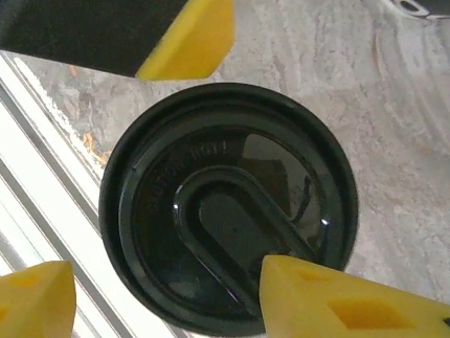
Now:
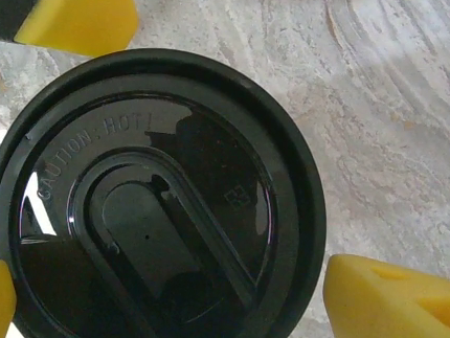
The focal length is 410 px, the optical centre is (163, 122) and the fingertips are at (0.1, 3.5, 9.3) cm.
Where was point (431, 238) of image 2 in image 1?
[424, 245]
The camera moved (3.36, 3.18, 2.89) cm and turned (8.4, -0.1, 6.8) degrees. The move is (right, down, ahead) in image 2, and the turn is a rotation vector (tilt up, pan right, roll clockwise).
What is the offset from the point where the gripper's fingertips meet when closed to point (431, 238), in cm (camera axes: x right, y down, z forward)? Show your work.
Match in image 1: (424, 245)
Lens distortion: small
Corrected for the turn = (424, 245) rotated by (-8.4, 0.1, -6.8) degrees = (456, 280)
Parallax in y = 280 - 238 = 42 px
Pixels from centre = 280 - 122 = 158 px
Depth = (focal length * move down - pixels from centre * move ahead) / parallax = (410 * 3.18 - 158 * 2.89) / 42 = (1303.8 - 456.62) / 42 = 847.18 / 42 = 20.2 cm
Right of the camera: about 13.4 cm
Down from the camera: about 5.7 cm
From the fingertips = (right, down, depth) - fingertips = (13.4, 5.7, 20.2) - (0.1, 3.5, 9.3) = (13.3, 2.2, 10.9) cm
Between the fingers? no
